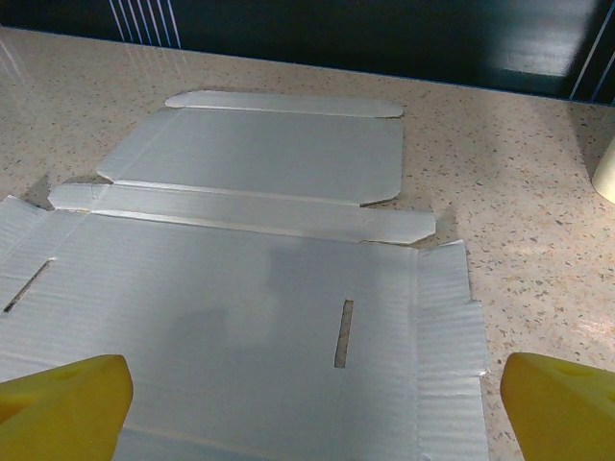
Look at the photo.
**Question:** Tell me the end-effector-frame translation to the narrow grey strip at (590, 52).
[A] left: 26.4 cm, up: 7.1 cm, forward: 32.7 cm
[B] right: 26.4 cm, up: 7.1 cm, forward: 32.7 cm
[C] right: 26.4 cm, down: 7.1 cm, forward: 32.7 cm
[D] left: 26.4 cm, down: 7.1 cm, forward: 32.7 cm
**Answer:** B

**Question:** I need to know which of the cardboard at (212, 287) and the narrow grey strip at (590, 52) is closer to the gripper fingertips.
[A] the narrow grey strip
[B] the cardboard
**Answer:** B

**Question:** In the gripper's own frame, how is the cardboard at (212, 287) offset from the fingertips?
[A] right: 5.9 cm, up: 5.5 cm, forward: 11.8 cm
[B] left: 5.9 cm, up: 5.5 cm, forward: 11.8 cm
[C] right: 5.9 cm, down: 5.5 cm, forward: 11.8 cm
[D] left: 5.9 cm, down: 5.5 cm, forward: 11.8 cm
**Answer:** D

